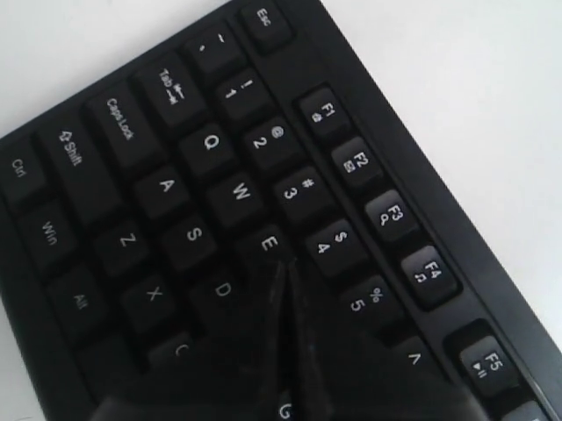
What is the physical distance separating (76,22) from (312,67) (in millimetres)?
96

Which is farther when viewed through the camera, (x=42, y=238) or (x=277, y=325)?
(x=42, y=238)

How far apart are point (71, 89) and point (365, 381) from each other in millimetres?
151

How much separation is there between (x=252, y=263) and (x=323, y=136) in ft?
0.146

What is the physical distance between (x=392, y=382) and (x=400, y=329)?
67 millimetres

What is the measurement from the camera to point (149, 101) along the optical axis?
143mm

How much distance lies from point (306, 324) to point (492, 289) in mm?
70

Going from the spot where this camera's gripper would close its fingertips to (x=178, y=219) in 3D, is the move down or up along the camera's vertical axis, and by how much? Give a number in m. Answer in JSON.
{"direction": "up", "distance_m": 0.025}

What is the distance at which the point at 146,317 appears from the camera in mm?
131

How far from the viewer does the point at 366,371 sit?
0.064 m

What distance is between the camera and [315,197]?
0.131 meters

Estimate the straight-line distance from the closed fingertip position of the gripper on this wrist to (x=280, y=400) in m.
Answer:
0.025

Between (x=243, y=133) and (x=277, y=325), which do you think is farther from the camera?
(x=243, y=133)

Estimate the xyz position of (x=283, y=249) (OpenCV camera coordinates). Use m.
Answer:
(0.001, 0.017, 0.129)

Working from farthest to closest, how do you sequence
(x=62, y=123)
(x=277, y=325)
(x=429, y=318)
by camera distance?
(x=62, y=123) → (x=429, y=318) → (x=277, y=325)

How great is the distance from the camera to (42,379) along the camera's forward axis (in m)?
0.137

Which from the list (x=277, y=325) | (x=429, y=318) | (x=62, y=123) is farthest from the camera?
(x=62, y=123)

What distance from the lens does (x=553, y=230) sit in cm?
14.2

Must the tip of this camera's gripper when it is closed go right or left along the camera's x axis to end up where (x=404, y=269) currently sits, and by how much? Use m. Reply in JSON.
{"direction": "right", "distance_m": 0.034}

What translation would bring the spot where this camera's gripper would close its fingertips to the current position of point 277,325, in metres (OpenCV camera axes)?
(-0.002, -0.008, -0.037)

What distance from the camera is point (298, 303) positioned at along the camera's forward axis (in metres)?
0.091

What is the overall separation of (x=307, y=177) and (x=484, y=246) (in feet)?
0.180

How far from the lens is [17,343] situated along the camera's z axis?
0.143 meters

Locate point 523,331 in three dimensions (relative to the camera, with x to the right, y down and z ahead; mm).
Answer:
(67, 39, 121)

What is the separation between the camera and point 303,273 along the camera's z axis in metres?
0.106

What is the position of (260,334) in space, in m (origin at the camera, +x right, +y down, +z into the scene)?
(-0.004, 0.025, 0.077)
